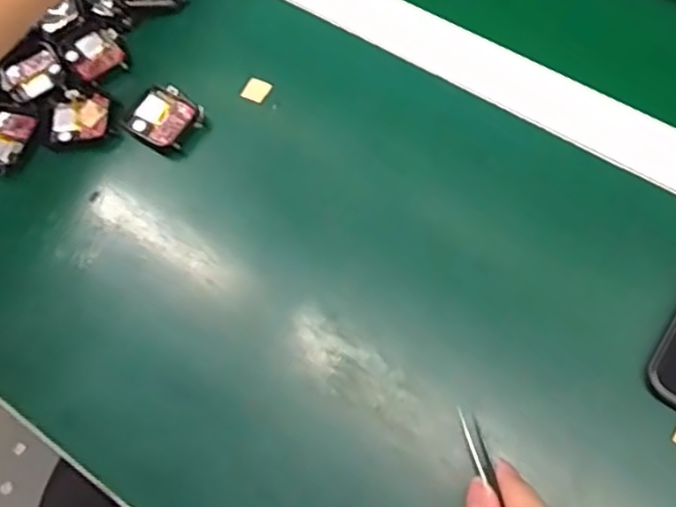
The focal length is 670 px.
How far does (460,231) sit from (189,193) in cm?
16.9

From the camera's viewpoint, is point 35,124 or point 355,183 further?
point 35,124

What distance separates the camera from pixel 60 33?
0.480 meters

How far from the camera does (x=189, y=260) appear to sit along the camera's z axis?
0.415 metres

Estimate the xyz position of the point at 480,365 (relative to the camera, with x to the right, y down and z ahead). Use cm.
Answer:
(7.9, 6.0, 37.2)

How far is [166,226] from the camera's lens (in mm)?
426

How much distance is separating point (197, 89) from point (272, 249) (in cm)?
12.7

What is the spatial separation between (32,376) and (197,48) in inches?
8.90

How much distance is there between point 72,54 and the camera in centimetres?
47.3

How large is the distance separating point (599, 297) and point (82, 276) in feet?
0.975

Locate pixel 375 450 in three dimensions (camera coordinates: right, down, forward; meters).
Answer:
(0.021, 0.100, 0.364)

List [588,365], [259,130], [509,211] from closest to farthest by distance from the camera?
1. [588,365]
2. [509,211]
3. [259,130]

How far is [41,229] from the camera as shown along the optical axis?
17.18 inches

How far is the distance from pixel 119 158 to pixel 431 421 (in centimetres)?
25.2

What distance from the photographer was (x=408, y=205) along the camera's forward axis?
40.2cm

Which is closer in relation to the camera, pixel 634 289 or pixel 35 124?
pixel 634 289

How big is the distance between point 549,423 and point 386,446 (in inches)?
3.36

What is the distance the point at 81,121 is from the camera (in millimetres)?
453

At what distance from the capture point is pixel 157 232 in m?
0.426

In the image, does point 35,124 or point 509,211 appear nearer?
point 509,211

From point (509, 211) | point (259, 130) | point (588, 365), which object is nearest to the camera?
point (588, 365)

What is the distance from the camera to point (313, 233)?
16.07 inches

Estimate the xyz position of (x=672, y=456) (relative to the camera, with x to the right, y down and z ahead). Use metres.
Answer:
(0.167, 0.100, 0.331)
